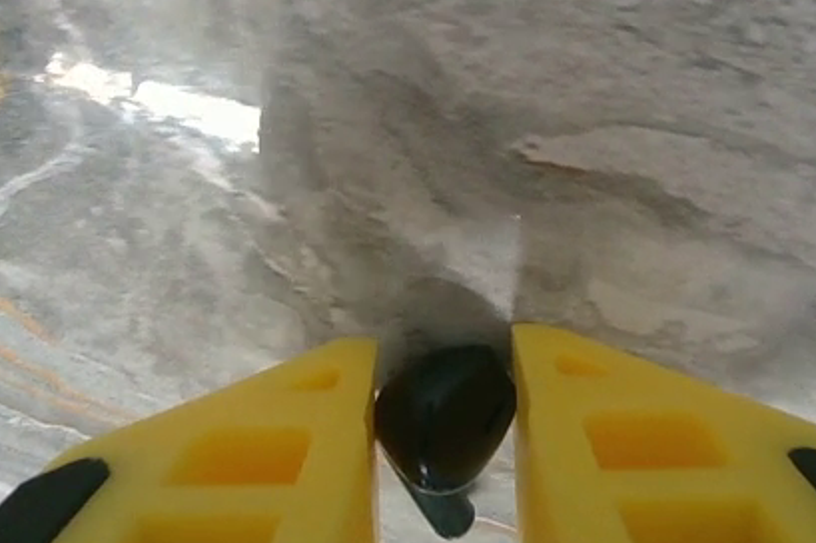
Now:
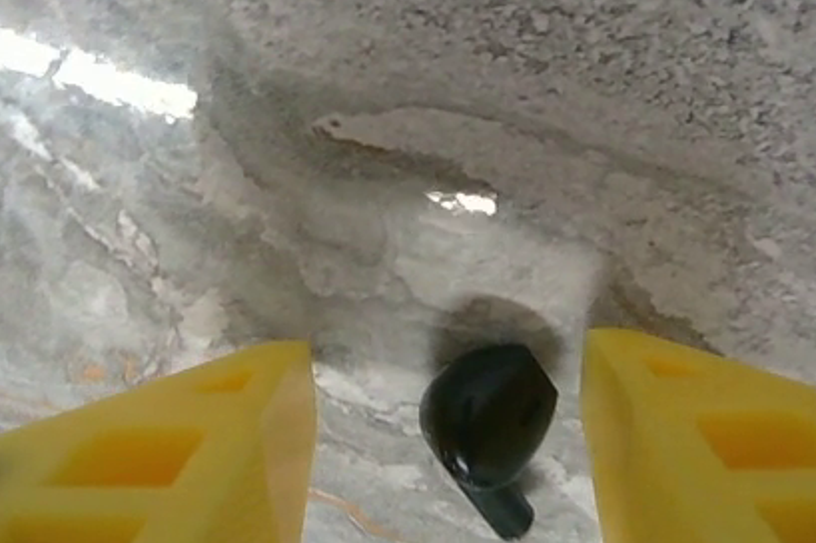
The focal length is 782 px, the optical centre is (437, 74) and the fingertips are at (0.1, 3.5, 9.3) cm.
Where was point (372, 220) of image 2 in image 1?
[564, 244]
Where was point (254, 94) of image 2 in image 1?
[449, 119]
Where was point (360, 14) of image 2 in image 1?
[565, 33]
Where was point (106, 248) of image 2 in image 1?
[287, 280]
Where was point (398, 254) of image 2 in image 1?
[590, 277]
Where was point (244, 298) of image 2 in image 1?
[426, 327]
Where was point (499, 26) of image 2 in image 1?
[713, 40]
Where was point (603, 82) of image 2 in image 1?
out of view
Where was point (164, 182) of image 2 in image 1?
[350, 212]
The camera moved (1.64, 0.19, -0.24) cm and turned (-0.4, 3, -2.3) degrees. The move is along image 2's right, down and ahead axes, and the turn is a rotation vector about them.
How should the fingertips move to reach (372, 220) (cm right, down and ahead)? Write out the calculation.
Match in image 1: (564, 244)
Lens distortion: small
Without the rotation = (564, 244) rotated by (0.4, -3, 2.3) degrees = (515, 241)
Disparity in x = 515 - 372 = 143 px
Pixels from centre = 515 - 437 = 78 px
Depth = (focal length * move right - pixels from centre * move ahead) / disparity = (782 * 1.64 - 78 * (-0.24)) / 143 = (1282.48 - (-18.72)) / 143 = 1301.2 / 143 = 9.1 cm
Right of the camera = (x - centre x) * depth / focal length = (372 - 437) * 9.1 / 782 = -0.8 cm
Down from the camera = (y - centre y) * depth / focal length = (220 - 74) * 9.1 / 782 = 1.7 cm
Offset = (right, down, depth) - fingertips = (-0.8, 1.7, 9.1) - (0.1, 3.5, 9.3) = (-0.9, -1.8, -0.2) cm
Is that point where the fingertips would close? maybe
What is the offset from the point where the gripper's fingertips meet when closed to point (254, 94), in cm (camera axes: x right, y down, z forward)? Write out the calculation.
Match in image 1: (449, 119)
Lens distortion: small
Without the rotation = (449, 119) rotated by (0.4, -3, 2.3) degrees = (406, 113)
Disparity in x = 406 - 254 = 152 px
Pixels from centre = 406 - 437 = -31 px
Depth = (focal length * move right - pixels from centre * move ahead) / disparity = (782 * 1.64 - (-31) * (-0.24)) / 152 = (1282.48 - 7.44) / 152 = 1275.04 / 152 = 8.4 cm
Right of the camera = (x - centre x) * depth / focal length = (254 - 437) * 8.4 / 782 = -2.0 cm
Down from the camera = (y - centre y) * depth / focal length = (94 - 74) * 8.4 / 782 = 0.2 cm
Offset = (right, down, depth) - fingertips = (-2.0, 0.2, 8.4) - (0.1, 3.5, 9.3) = (-2.1, -3.3, -0.9) cm
Is that point where the fingertips would close? no
